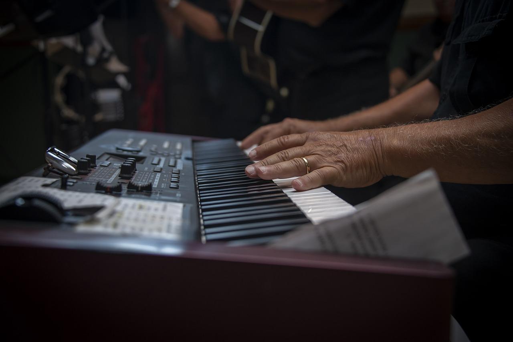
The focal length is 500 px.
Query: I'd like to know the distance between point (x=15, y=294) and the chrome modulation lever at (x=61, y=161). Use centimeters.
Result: It comes to 18.8 cm.
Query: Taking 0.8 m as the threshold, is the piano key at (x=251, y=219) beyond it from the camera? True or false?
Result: false
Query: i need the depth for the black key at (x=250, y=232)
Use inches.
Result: 18.3 in or so.
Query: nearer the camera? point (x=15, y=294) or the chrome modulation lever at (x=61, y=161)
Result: That would be point (x=15, y=294).
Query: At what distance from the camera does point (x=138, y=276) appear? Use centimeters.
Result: Depth: 39.4 cm.
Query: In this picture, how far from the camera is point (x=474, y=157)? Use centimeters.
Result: Roughly 56.4 cm.
